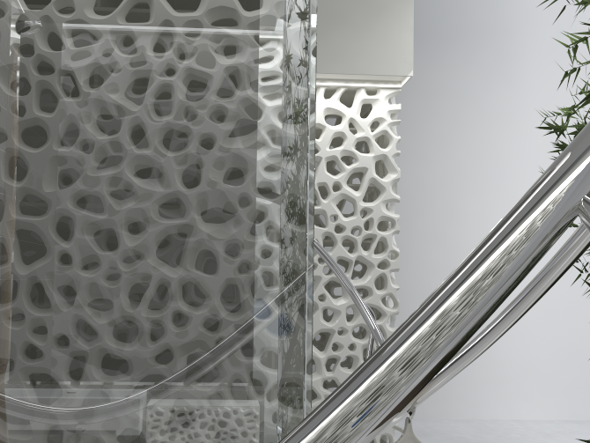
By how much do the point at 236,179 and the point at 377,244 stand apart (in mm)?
5194

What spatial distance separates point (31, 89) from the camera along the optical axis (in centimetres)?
168

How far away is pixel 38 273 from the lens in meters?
1.65

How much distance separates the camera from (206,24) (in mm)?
1721

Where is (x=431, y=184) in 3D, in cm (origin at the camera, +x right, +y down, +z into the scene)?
(154, -42, 887)

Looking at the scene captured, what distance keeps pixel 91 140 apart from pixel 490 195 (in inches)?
304

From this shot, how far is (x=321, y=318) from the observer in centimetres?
640

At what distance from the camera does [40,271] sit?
64.9 inches

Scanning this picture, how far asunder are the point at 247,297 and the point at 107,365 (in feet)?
1.08

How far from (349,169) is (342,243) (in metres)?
0.71

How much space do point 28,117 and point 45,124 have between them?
4 cm

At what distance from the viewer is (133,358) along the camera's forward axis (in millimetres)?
1653

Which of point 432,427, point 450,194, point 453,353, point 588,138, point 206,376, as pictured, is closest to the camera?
point 453,353

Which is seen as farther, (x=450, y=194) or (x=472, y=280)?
(x=450, y=194)

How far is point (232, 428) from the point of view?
166 cm

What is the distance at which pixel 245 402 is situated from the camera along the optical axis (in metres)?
1.67

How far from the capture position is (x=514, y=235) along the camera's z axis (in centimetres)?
83

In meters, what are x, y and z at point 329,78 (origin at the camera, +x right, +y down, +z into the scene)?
(0.28, -1.17, 6.47)

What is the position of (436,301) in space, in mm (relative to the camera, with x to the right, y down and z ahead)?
(143, 81, 795)

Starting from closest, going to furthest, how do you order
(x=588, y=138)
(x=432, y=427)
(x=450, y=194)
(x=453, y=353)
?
(x=453, y=353), (x=588, y=138), (x=432, y=427), (x=450, y=194)

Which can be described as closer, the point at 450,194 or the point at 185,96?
the point at 185,96

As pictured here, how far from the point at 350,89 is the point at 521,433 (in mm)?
3952
